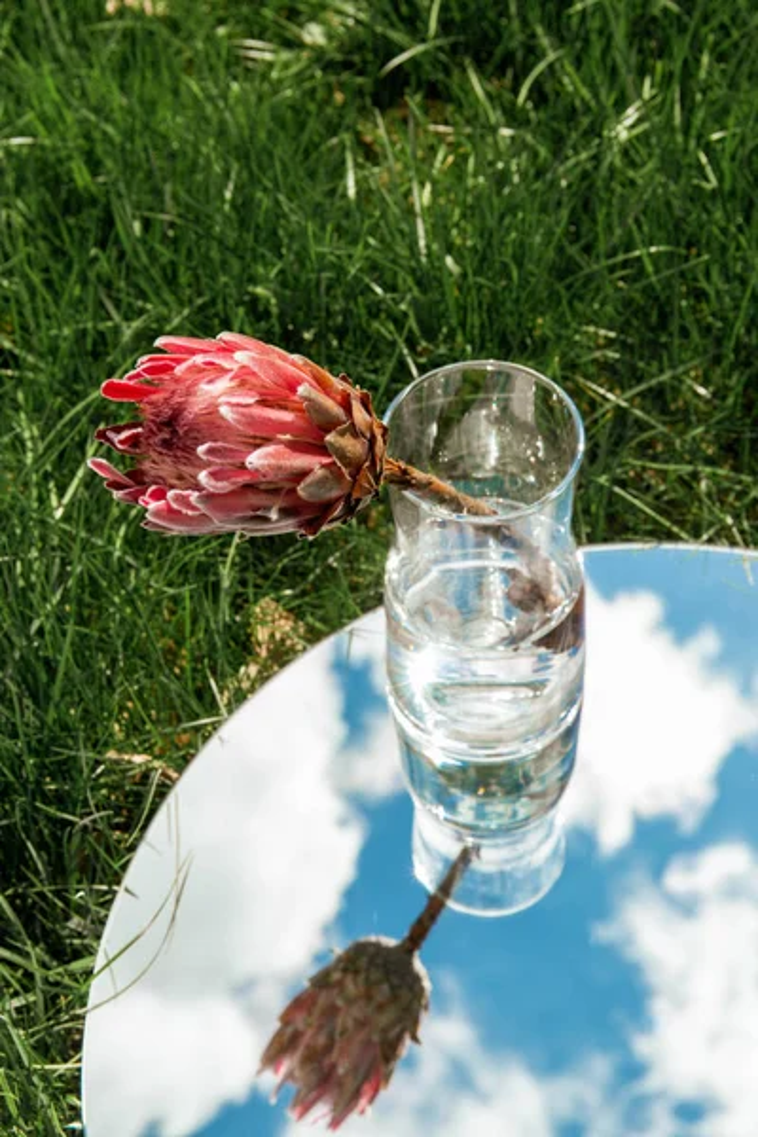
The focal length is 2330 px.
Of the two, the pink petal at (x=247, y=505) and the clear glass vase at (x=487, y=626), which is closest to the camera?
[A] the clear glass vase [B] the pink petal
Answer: [B] the pink petal
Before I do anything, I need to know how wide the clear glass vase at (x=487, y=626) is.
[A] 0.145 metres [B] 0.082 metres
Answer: [B] 0.082 metres
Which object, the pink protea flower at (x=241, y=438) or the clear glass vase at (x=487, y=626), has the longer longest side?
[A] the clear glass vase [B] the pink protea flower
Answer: [A] the clear glass vase
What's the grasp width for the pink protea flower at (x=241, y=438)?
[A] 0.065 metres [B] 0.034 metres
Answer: [A] 0.065 metres
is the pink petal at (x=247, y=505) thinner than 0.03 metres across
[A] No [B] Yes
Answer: [B] Yes
